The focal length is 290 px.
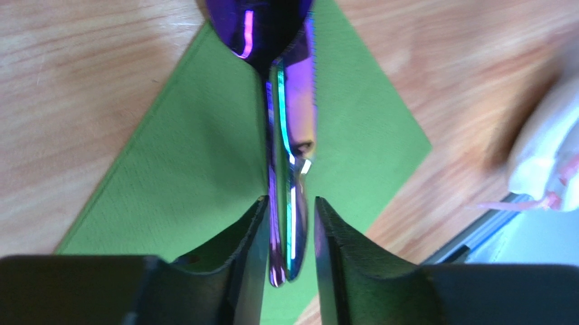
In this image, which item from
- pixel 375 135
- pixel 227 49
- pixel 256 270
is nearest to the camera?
pixel 256 270

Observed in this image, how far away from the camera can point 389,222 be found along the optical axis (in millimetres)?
271

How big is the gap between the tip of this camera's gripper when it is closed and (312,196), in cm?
3.9

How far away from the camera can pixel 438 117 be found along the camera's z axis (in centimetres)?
22.5

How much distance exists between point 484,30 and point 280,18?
0.168 metres

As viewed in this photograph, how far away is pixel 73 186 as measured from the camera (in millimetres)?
107

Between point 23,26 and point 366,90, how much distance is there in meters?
0.144

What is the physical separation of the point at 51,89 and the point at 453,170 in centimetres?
31.2

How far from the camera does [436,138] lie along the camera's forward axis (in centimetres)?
24.0

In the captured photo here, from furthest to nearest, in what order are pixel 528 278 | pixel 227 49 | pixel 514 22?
1. pixel 514 22
2. pixel 227 49
3. pixel 528 278

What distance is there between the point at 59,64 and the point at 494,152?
0.387 metres

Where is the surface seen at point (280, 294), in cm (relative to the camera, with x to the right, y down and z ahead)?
(-1.0, 10.0, 22.6)

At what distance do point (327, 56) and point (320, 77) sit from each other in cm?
1.0

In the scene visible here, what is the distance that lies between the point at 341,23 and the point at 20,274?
5.47 inches

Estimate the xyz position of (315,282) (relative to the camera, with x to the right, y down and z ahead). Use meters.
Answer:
(0.019, 0.099, 0.249)

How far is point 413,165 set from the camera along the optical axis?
24.0 cm

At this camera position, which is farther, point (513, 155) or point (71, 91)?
point (513, 155)

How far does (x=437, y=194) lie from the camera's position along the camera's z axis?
30.0 centimetres

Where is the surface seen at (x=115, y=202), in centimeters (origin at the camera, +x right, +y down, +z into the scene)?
(-7.2, 1.5, 11.8)

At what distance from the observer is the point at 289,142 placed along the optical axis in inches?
5.71

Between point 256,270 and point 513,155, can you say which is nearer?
point 256,270

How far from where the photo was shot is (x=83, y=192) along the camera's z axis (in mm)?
110

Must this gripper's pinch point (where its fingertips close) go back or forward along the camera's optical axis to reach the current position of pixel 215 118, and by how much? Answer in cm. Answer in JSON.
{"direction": "back", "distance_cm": 2.5}

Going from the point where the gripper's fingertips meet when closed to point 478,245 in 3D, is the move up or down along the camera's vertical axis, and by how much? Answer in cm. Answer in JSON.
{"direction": "down", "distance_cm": 12.0}

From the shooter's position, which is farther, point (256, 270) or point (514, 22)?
point (514, 22)

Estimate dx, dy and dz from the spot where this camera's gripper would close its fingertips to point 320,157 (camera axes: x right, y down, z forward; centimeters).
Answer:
(1.6, -2.3, 2.2)

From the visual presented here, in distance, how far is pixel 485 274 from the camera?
0.032 meters
